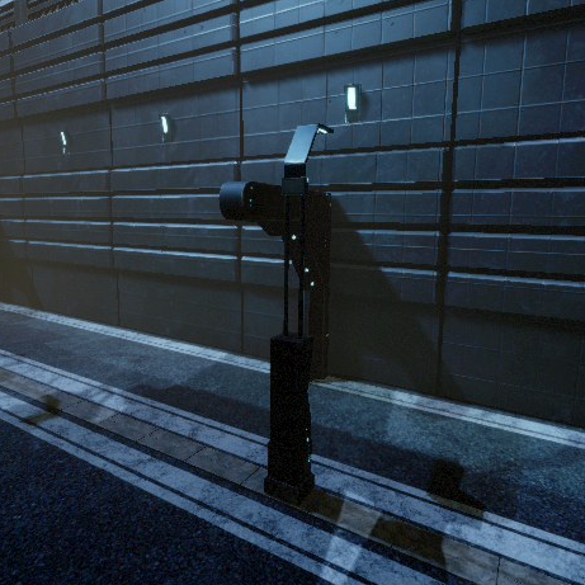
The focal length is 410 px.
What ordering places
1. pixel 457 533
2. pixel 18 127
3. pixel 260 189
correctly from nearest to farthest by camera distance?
1. pixel 457 533
2. pixel 260 189
3. pixel 18 127

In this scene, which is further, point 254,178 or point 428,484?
point 254,178

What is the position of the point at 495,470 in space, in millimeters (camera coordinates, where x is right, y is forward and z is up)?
(3543, 7055, -3066)

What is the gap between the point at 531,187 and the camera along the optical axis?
818 centimetres

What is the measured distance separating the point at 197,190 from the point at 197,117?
229 cm

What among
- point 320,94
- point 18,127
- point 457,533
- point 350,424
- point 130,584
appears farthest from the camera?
point 18,127

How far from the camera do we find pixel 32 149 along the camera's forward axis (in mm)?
17616

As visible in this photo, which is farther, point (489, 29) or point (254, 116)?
point (254, 116)

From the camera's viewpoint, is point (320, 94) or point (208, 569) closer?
point (208, 569)

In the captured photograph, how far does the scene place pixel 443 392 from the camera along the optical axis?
387 inches

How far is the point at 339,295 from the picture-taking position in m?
10.7

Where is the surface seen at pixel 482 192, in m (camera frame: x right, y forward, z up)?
(4.13, 8.49, 2.18)

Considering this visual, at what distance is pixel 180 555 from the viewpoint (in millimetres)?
5401

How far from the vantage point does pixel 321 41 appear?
32.4 feet

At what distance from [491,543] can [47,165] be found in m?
19.4

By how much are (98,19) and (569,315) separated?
1713 centimetres

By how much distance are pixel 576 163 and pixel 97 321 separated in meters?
16.8

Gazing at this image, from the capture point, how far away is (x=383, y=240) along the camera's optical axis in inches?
386

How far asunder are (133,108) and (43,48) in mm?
5595

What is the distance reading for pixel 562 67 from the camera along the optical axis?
7.57m

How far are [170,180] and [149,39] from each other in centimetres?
455

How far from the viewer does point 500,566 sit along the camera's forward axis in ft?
16.7

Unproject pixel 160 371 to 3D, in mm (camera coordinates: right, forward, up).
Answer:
(-3641, 11625, -2154)
